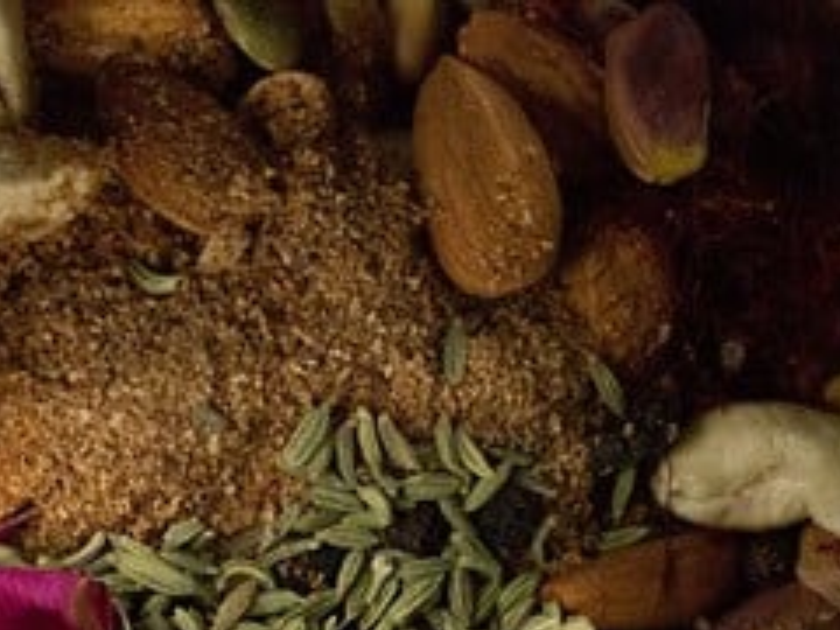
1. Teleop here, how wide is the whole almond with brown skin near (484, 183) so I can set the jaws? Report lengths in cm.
1.1 centimetres.
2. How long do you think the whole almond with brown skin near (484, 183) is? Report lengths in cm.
2.1 centimetres.
